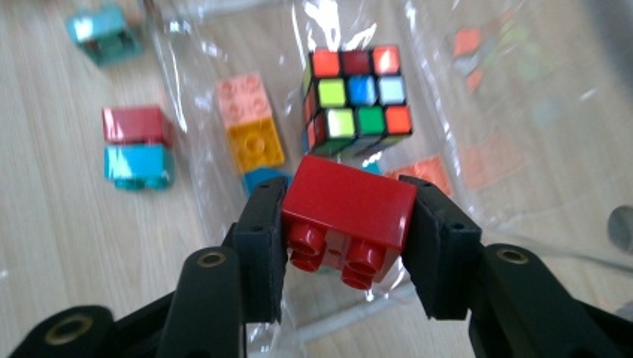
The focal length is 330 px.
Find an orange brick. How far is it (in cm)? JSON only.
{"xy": [256, 142], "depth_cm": 21.1}
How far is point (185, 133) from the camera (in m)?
0.223
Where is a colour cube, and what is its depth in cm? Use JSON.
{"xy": [356, 102], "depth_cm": 18.8}
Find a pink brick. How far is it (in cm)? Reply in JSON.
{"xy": [244, 96], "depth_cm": 21.2}
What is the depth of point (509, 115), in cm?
28.0
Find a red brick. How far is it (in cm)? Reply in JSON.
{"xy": [345, 214], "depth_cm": 7.1}
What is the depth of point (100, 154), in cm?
21.1
